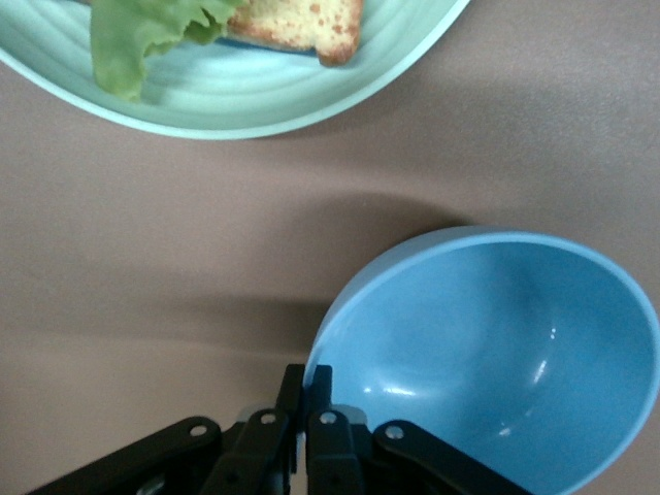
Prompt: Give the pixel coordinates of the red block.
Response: I don't see the red block anywhere in the frame.

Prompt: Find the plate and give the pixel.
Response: (257, 114)

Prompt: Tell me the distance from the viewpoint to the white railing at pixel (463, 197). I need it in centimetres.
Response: I don't see a white railing.

